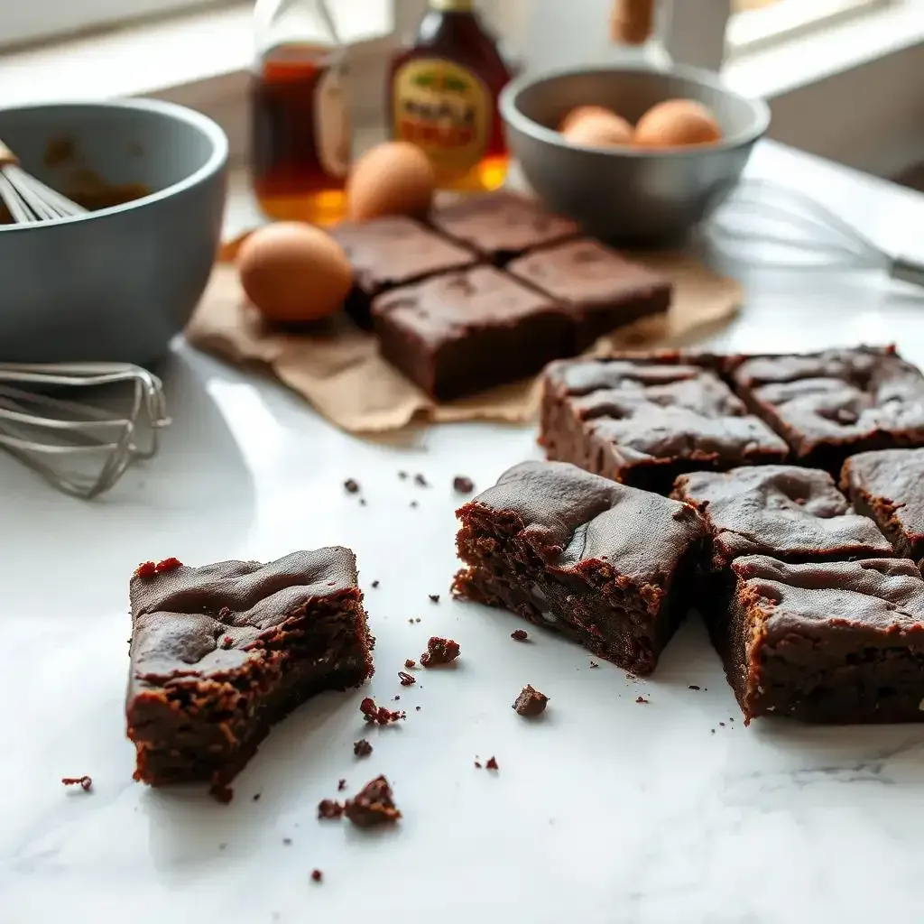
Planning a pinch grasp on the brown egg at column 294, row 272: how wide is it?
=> 44 mm
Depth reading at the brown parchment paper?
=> 764 mm
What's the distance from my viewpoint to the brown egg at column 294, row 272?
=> 772 mm
